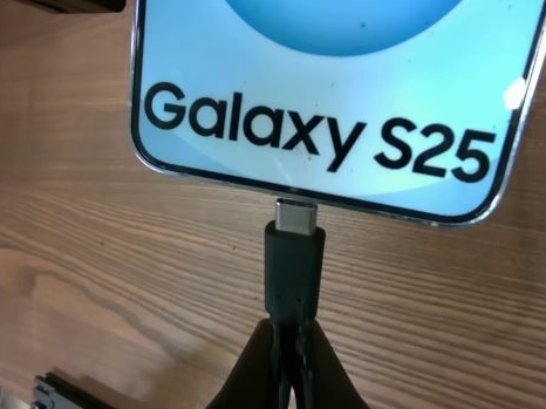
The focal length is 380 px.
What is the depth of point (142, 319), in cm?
43.2
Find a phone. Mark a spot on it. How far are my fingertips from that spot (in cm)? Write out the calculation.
Where the fingertips would meet: at (288, 336), depth ~ 9.5 cm
Phone: at (338, 96), depth ~ 7.1 cm
Forward = object depth - fingertip depth = 7.1 - 9.5 = -2.4 cm
Right of the fingertips ~ 0.9 cm
Down from the fingertips ~ -5.4 cm
Straight-line distance = sqrt(forward**2 + right**2 + down**2) = sqrt((-2.4)**2 + 0.9**2 + (-5.4)**2) = 6.0 cm
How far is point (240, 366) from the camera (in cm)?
6.8
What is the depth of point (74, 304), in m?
0.491
